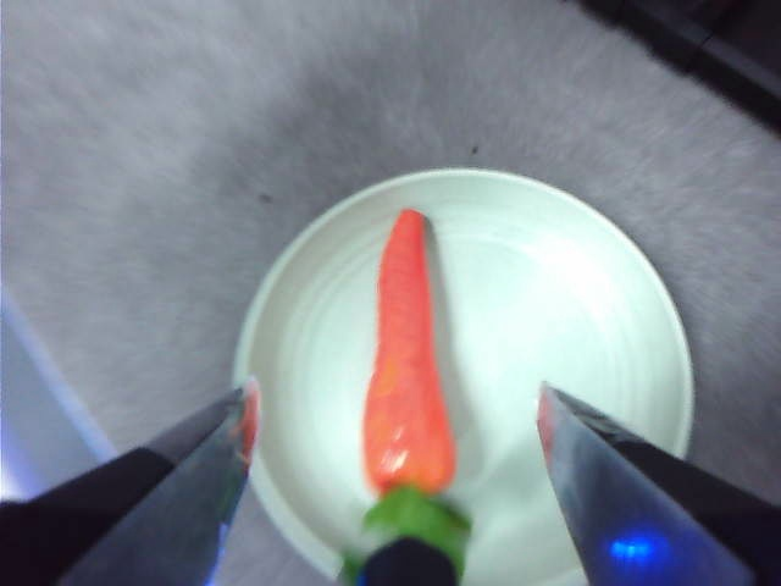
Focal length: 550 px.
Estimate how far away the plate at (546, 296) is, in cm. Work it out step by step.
Real span ≈ 20.8 cm
Edges: (234, 377), (691, 377)
Span in pixels = 691 − 234 = 457 px
Distance from the camera = focal length × real span ÷ span in pixels = 550 × 20.8 ÷ 457 = 25.0 cm
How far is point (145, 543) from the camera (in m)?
0.083
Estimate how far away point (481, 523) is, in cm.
24.6
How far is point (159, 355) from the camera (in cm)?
29.3
